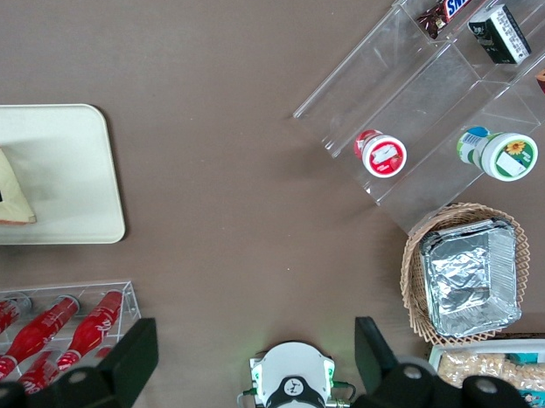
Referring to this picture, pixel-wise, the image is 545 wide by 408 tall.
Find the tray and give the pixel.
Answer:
[74, 168]

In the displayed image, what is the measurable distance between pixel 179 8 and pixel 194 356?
672mm

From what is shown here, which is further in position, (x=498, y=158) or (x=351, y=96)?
(x=351, y=96)

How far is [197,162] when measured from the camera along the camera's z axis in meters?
0.616

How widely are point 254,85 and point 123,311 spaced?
1.672ft

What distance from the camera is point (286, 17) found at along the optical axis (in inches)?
21.28

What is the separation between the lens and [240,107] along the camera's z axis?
0.584 meters

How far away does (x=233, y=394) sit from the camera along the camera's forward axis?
2.605 ft

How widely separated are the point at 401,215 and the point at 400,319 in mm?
241

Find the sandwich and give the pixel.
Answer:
(8, 193)

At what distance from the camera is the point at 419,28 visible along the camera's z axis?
530mm

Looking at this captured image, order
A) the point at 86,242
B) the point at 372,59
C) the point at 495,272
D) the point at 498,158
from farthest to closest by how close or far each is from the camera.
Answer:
the point at 86,242, the point at 495,272, the point at 372,59, the point at 498,158

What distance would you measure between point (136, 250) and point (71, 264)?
0.137 m

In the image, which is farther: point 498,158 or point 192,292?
point 192,292

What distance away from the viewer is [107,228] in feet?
2.161

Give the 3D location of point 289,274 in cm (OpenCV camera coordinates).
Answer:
(3.3, 14.1, 69.0)

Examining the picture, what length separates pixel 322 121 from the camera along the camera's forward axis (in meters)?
0.589

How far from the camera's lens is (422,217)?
0.609 metres

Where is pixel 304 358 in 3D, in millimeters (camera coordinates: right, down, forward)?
(66, 317, 714)
